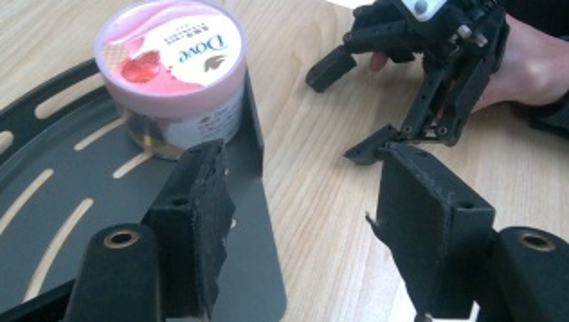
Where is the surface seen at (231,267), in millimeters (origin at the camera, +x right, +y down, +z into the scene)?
(-33, 66, 244)

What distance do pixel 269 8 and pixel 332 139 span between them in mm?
169

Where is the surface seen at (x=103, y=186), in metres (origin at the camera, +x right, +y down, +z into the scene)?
(-0.126, 0.018, 0.267)

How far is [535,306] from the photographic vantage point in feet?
0.186

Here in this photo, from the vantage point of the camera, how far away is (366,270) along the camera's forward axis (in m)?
0.252

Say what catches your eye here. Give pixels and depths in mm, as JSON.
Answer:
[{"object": "ice-cream tub", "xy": [170, 74], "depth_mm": 234}]

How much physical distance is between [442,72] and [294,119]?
11.3 cm

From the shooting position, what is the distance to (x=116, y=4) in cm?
37.6

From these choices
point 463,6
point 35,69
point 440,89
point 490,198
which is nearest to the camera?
point 463,6

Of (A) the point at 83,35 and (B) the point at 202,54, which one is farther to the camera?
(A) the point at 83,35

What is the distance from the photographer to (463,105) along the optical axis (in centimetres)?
25.3

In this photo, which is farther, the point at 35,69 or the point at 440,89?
the point at 35,69

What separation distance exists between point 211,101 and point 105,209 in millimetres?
104

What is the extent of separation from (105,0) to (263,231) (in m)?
0.289

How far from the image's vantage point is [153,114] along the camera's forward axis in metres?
0.237

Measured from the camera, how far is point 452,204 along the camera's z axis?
2.99 inches

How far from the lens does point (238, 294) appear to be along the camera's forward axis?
235mm

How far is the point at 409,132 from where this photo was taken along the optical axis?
26.3cm
